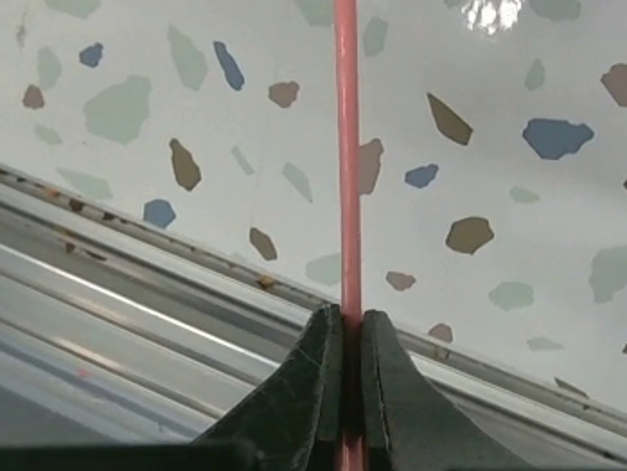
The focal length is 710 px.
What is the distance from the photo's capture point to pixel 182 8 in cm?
22.3

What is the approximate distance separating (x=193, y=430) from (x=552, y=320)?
173 millimetres

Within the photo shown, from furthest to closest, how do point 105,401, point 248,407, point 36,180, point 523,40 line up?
point 105,401 > point 36,180 > point 523,40 > point 248,407

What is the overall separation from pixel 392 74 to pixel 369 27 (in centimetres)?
1.5

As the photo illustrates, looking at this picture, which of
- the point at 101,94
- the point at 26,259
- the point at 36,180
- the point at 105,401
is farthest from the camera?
the point at 105,401

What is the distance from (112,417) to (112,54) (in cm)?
17.7

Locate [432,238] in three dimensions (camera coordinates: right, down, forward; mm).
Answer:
(39, 1, 228)

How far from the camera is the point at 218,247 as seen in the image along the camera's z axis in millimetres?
266

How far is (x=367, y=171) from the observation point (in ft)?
0.740

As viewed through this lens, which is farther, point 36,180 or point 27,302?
point 27,302

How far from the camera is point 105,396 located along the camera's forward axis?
1.089 ft

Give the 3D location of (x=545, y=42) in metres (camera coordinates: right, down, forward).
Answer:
(0.062, -0.052, 0.185)

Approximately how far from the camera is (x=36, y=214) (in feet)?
0.978

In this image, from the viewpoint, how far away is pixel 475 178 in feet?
0.697

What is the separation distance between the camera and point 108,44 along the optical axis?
0.241m

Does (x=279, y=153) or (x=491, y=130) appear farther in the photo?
(x=279, y=153)

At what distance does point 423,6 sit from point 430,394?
130 mm

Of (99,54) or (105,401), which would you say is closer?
(99,54)

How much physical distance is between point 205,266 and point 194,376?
0.057 meters

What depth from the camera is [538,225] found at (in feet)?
0.693

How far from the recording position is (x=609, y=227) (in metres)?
0.203

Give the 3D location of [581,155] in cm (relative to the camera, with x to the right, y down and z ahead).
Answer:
(7.6, -2.3, 19.6)

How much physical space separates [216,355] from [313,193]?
0.093 metres
